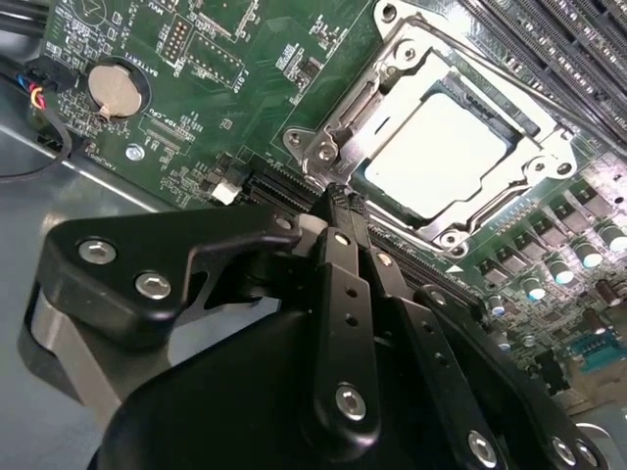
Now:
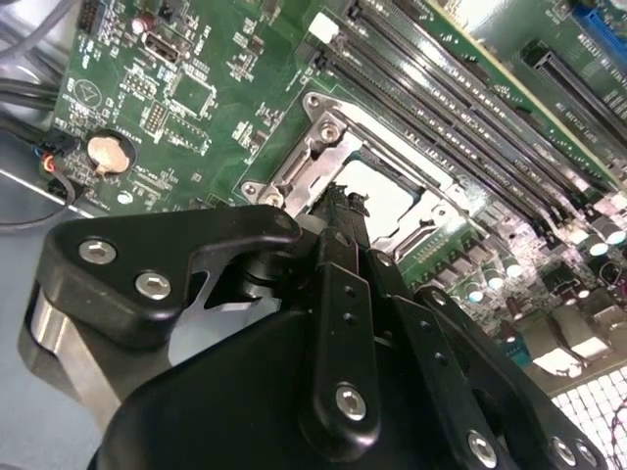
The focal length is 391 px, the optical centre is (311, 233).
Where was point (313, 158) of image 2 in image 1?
[382, 91]
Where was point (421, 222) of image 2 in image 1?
[509, 182]
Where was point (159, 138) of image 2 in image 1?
[180, 69]
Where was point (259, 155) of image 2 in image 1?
[309, 91]
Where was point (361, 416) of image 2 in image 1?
on the gripper
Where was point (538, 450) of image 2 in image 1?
on the gripper
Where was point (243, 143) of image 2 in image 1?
[289, 75]
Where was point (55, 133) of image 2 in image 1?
[46, 62]
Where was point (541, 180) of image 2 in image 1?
out of view
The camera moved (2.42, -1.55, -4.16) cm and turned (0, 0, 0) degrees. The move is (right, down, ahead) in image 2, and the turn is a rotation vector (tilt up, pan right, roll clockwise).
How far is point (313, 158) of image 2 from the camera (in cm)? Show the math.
Match in image 1: (382, 91)
Lens distortion: small
With the camera's turn undone = (382, 91) rotated by (0, 0, 0) degrees = (382, 91)
Parallax in x = 382 - 313 = 69 px
Pixels from centre = 382 - 311 = 71 px
Depth = (focal length × move right - pixels from centre × move ahead) / parallax = (391 × 2.42 - 71 × (-4.16)) / 69 = (946.22 - (-295.36)) / 69 = 1241.58 / 69 = 18.0 cm
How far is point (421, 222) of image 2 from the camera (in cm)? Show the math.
Match in image 1: (509, 182)
Lens distortion: small
With the camera's turn undone = (509, 182) rotated by (0, 0, 0) degrees = (509, 182)
Parallax in x = 509 - 421 = 88 px
Pixels from centre = 509 - 311 = 198 px
Depth = (focal length × move right - pixels from centre × move ahead) / parallax = (391 × 2.42 - 198 × (-4.16)) / 88 = (946.22 - (-823.68)) / 88 = 1769.9 / 88 = 20.1 cm
